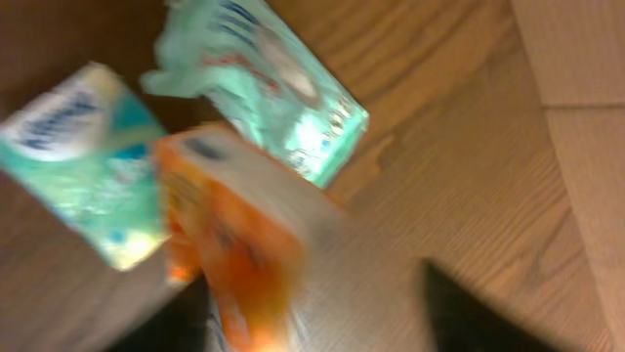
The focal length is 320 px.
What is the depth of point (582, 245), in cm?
34.7
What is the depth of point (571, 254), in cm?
34.0
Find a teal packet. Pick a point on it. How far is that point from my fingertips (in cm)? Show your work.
Where the fingertips would meet: at (308, 291), depth ≈ 9.5 cm
Teal packet: at (232, 58), depth ≈ 14.2 cm
Ahead = object depth - fingertip depth = 14.2 - 9.5 = 4.7 cm
Right of the fingertips ≈ -3.4 cm
Down from the fingertips ≈ -8.7 cm
Total distance = √(ahead² + right² + down²) = √(4.7² + (-3.4)² + (-8.7)²) = 10.5 cm
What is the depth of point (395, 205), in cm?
23.1
